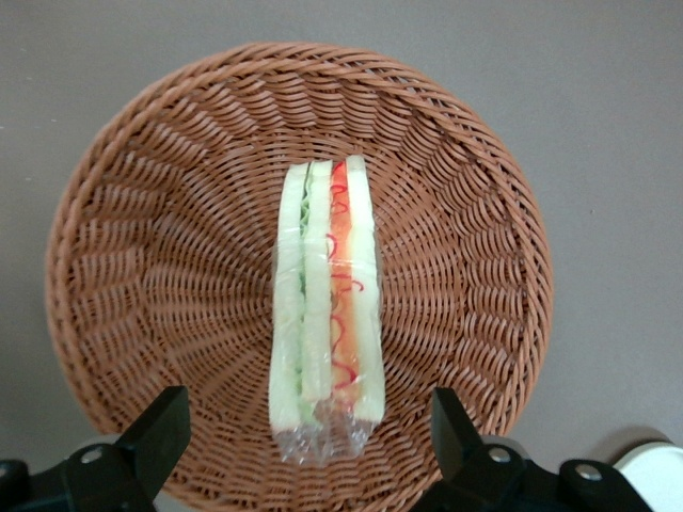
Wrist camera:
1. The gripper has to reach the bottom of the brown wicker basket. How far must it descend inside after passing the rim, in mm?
about 46 mm
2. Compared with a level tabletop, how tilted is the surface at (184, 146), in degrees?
about 62°
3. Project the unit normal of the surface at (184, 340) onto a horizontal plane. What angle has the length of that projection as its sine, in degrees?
about 4°
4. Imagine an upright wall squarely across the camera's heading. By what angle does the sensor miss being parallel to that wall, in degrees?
about 82°
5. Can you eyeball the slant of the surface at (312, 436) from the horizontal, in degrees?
about 20°
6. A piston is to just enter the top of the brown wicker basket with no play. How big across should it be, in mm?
about 264 mm
